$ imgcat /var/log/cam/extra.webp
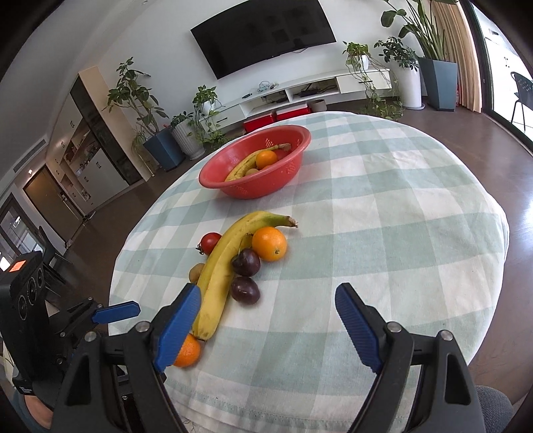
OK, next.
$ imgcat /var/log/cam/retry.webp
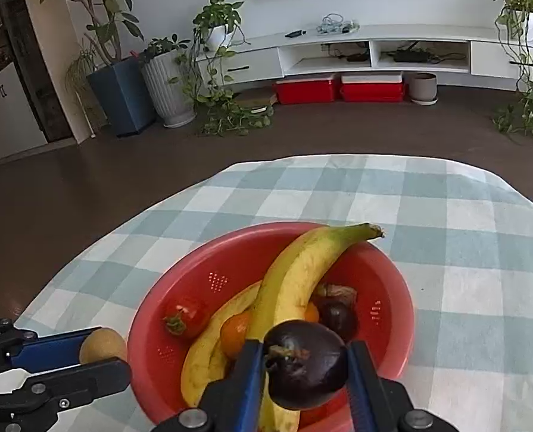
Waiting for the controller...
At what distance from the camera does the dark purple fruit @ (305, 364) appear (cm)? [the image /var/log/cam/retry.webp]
approx. 10.3 cm
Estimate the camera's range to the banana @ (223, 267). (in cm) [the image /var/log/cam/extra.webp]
approx. 20.4 cm
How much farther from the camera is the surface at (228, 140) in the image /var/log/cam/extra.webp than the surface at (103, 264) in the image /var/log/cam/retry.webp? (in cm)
168.6 cm
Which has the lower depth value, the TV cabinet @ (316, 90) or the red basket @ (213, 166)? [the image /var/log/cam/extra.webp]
the red basket
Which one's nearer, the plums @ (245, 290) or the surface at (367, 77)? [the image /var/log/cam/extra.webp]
the plums @ (245, 290)
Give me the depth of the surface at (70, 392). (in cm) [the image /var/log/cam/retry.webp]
approx. 13.2 cm
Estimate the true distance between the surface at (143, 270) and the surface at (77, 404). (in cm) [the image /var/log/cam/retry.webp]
approx. 26.3 cm
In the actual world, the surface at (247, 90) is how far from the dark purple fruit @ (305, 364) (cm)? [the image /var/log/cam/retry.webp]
approx. 224.0 cm
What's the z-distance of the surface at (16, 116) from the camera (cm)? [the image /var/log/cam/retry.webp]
approx. 296.0 cm
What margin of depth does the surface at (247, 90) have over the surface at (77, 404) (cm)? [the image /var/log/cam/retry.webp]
approx. 204.7 cm
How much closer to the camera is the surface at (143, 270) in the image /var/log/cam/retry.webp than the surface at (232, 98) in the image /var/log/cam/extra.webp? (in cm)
158.1 cm
